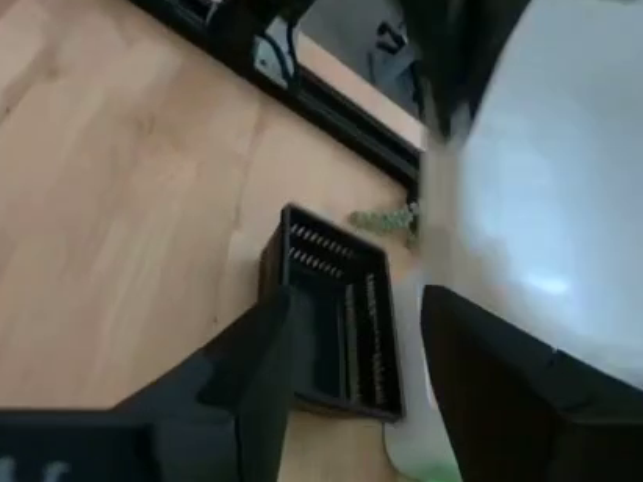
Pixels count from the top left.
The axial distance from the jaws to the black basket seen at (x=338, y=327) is 279 mm.
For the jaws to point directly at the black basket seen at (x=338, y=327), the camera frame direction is down.
